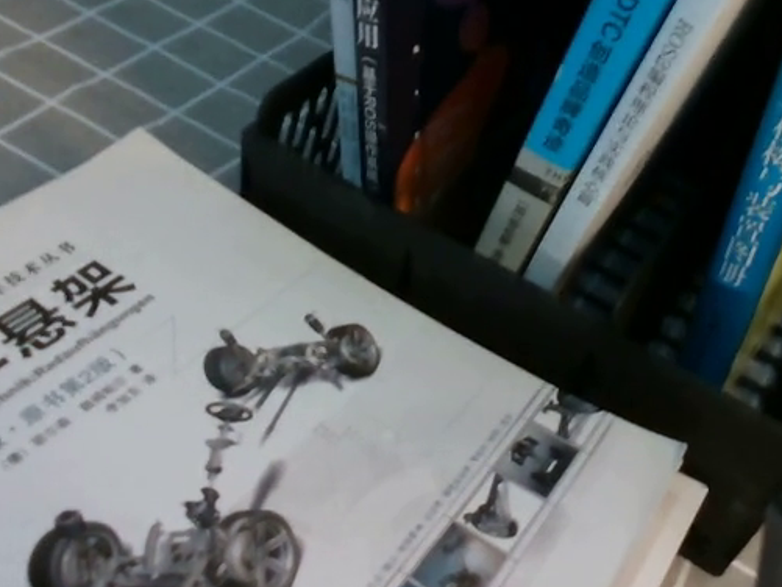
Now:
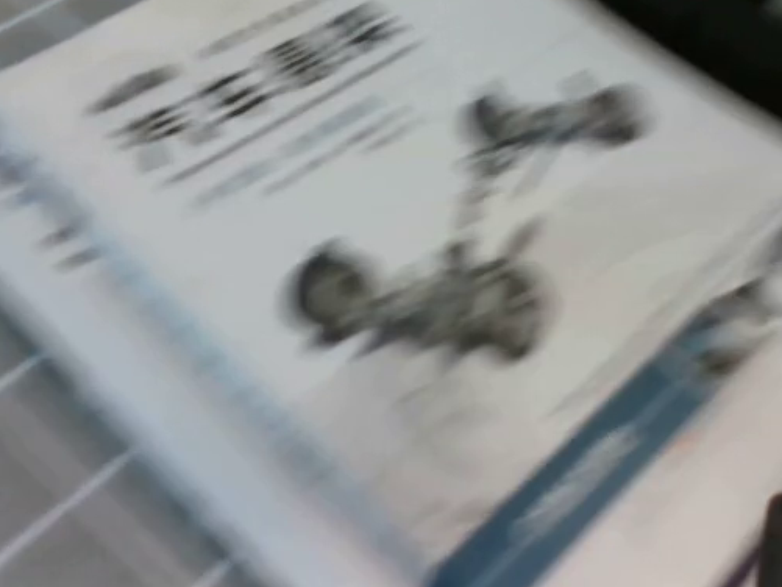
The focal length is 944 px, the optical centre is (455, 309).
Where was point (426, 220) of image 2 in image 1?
[175, 473]
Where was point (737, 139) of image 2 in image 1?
[475, 359]
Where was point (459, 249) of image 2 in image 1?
[210, 499]
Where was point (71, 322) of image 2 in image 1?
out of view
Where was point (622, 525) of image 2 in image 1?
out of view
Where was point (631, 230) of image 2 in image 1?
[376, 461]
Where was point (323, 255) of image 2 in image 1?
[66, 524]
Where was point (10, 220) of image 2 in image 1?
out of view
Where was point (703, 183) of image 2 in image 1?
[443, 406]
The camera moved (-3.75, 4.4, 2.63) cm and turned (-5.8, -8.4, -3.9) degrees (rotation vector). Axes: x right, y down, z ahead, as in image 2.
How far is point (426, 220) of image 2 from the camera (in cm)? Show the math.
Match in image 1: (175, 473)
Lens distortion: small
With the camera's turn undone = (175, 473) rotated by (5.8, 8.4, 3.9) degrees = (316, 358)
Disparity in y = 358 - 220 = 138 px
Pixels from centre = 358 - 309 = 49 px
Depth = (focal length * move down - pixels from centre * move ahead) / disparity = (944 * 4.4 - 49 * 2.63) / 138 = (4153.6 - 128.87) / 138 = 4024.73 / 138 = 29.2 cm
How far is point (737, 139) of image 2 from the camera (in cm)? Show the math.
Match in image 1: (475, 359)
Lens distortion: small
With the camera's turn undone = (475, 359) rotated by (5.8, 8.4, 3.9) degrees = (615, 269)
Disparity in y = 269 - 139 = 130 px
Pixels from centre = 269 - 309 = -40 px
Depth = (focal length * move down - pixels from centre * move ahead) / disparity = (944 * 4.4 - (-40) * 2.63) / 130 = (4153.6 - (-105.2)) / 130 = 4258.8 / 130 = 32.8 cm
